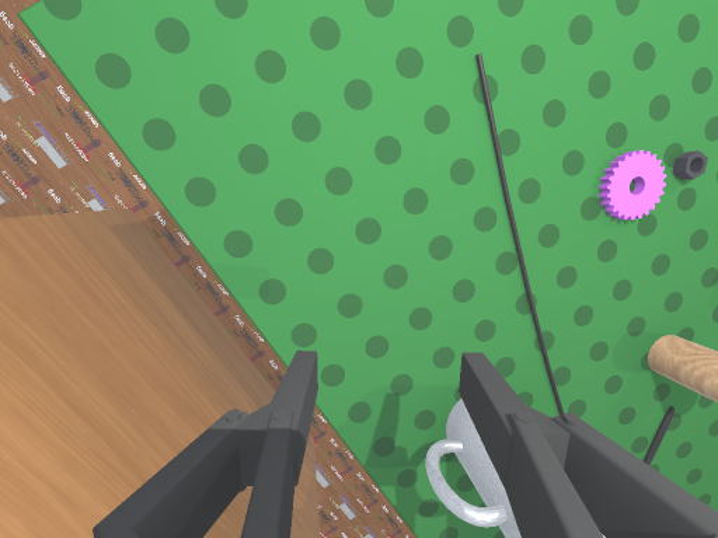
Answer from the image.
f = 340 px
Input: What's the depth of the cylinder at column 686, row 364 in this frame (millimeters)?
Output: approximately 290 millimetres
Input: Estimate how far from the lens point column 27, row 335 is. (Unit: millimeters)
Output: approximately 389 millimetres
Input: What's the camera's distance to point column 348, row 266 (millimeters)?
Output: approximately 255 millimetres
